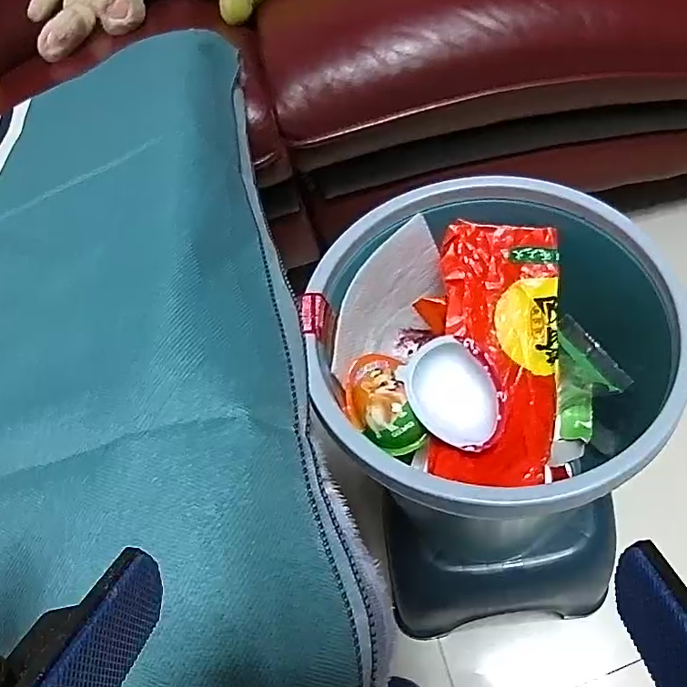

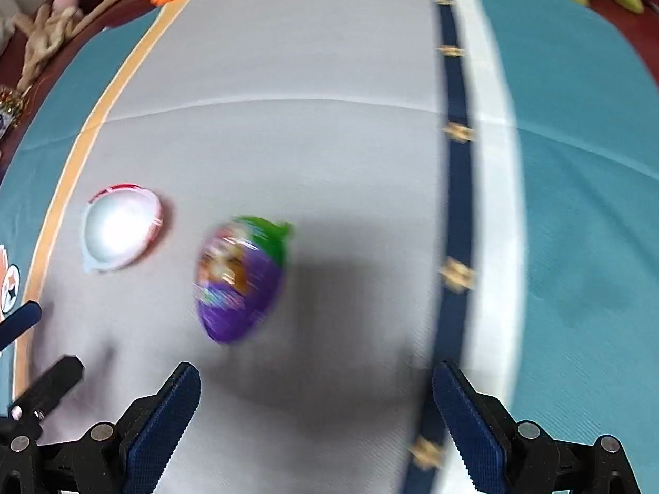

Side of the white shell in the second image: left.
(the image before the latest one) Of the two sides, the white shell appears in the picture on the right.
